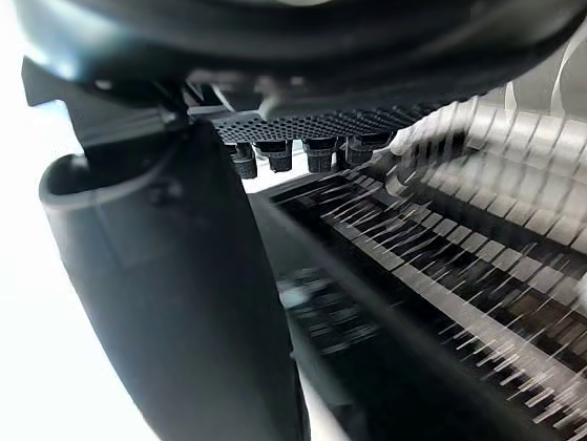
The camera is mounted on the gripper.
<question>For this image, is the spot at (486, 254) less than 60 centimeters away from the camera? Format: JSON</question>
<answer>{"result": true}</answer>
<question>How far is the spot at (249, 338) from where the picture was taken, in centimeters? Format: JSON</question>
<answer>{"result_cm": 6.1}</answer>
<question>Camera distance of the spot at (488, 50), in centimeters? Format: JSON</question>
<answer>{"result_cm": 4.7}</answer>
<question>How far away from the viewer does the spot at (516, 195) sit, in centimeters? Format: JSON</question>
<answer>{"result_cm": 45.4}</answer>
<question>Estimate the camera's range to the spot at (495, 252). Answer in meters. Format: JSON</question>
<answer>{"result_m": 0.388}</answer>
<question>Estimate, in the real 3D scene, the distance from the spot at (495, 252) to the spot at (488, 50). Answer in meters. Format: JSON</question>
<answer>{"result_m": 0.407}</answer>
